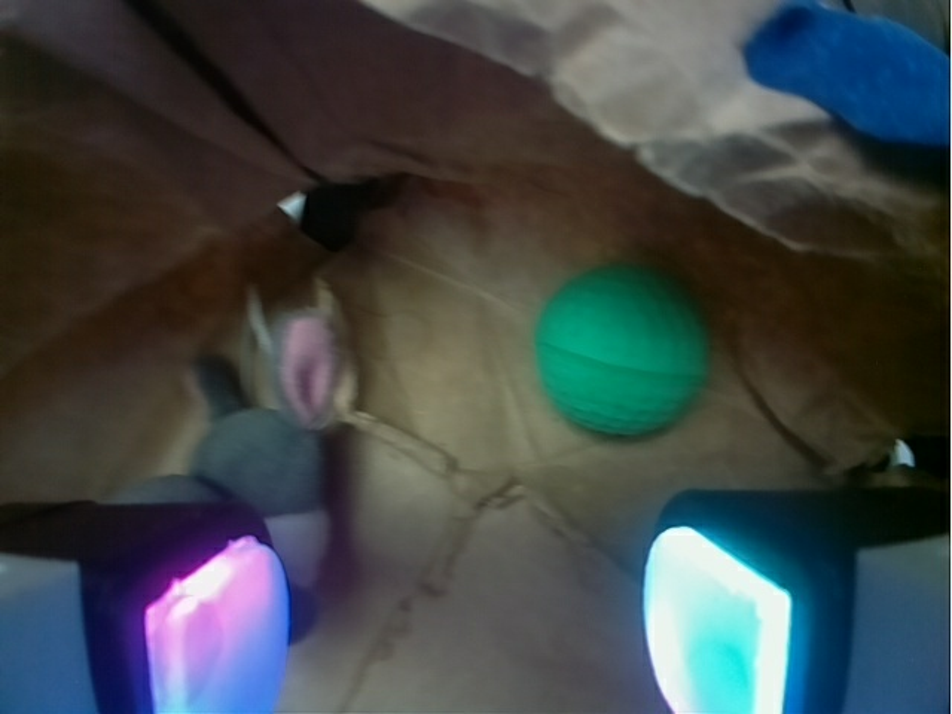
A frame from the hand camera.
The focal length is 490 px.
Prompt: Grasp planning: width of the green ball at (619,335)? Roughly is fine.
Response: 0.04 metres

Prompt: Compute the depth of the green ball at (619,335) in camera coordinates. Roughly is fine.
Response: 0.11 metres

